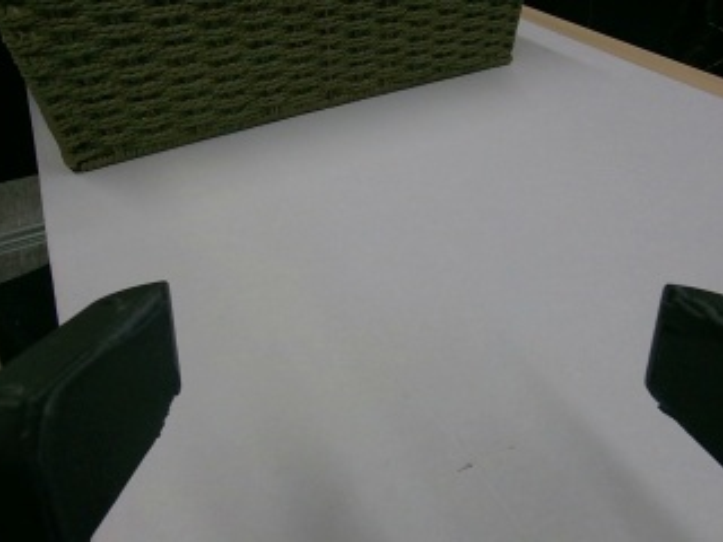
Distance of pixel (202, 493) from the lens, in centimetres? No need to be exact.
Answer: Approximately 17 centimetres.
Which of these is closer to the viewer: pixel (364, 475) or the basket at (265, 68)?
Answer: Pixel (364, 475).
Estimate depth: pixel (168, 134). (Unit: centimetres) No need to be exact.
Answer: Approximately 33 centimetres.
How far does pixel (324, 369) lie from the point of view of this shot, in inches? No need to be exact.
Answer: Approximately 8 inches.
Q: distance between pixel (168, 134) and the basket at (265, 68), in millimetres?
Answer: Approximately 80 millimetres.
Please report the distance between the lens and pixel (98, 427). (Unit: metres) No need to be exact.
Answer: Approximately 0.07 metres.
